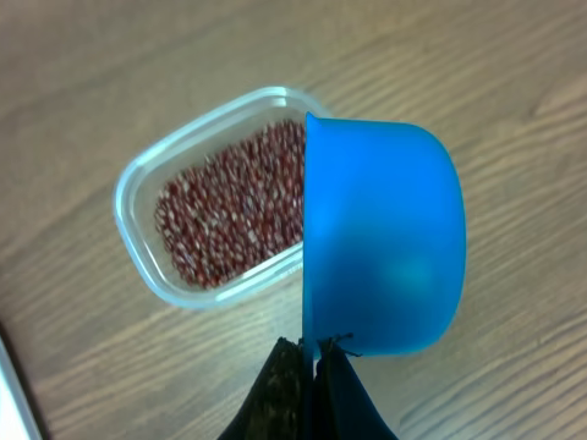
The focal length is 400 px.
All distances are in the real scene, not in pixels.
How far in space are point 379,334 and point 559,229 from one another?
0.942 ft

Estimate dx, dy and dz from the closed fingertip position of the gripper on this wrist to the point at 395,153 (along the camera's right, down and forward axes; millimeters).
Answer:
(23, -53, 14)

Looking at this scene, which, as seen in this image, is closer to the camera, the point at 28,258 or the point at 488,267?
the point at 488,267

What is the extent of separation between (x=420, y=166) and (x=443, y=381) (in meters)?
0.261

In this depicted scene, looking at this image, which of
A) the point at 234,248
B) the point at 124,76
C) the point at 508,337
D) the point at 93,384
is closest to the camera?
the point at 234,248

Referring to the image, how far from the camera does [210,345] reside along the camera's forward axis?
12.83 inches

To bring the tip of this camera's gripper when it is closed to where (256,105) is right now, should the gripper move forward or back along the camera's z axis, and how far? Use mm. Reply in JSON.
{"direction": "forward", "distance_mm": 179}

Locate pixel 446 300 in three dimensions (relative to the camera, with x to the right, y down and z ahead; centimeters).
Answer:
(4.1, 2.1, 10.3)

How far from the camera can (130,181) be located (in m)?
0.270

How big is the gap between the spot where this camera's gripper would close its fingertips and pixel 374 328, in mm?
19

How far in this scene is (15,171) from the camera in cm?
35.3

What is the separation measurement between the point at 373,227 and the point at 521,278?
0.271 metres

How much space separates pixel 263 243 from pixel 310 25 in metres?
0.203

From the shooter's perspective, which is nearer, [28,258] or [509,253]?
[509,253]

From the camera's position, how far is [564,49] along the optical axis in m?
0.325

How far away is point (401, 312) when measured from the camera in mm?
102

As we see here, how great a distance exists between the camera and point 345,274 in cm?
10.0

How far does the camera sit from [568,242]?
310 millimetres

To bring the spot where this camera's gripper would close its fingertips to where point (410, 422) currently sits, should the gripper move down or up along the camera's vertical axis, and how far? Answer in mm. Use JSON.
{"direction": "down", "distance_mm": 125}

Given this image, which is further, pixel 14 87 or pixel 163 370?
pixel 14 87

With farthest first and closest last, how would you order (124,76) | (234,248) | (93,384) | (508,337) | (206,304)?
(124,76)
(93,384)
(508,337)
(234,248)
(206,304)

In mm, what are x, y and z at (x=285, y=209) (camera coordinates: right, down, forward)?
(-5, -7, 281)

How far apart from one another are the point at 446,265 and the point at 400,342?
24mm

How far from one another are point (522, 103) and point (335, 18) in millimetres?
177

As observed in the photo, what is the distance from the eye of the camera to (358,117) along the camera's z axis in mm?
334

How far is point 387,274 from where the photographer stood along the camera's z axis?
0.329 ft

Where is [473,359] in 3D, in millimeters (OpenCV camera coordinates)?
(144, 112, 308)
